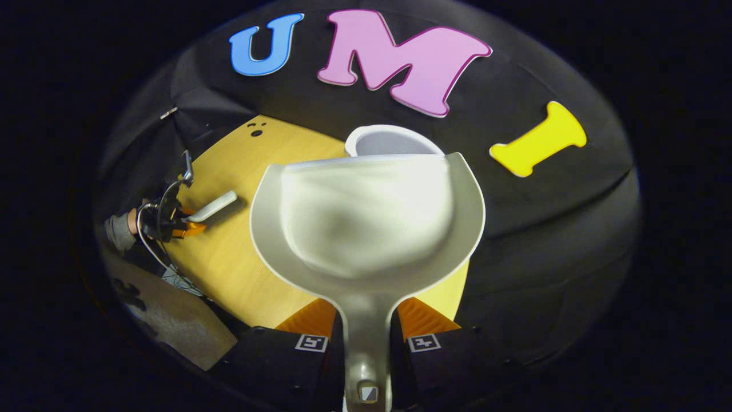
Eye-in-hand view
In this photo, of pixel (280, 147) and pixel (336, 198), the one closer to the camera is pixel (336, 198).
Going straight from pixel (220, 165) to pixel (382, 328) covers 71.4 cm.
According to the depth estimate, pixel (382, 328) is 8.8 cm from the camera.
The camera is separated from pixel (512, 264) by 47.2 cm.
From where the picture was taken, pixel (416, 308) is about 10.3 cm away.
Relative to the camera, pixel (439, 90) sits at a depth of 29.6 cm.
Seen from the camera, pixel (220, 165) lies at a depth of 47.9 cm.
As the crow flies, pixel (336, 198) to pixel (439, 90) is 36.2 cm.
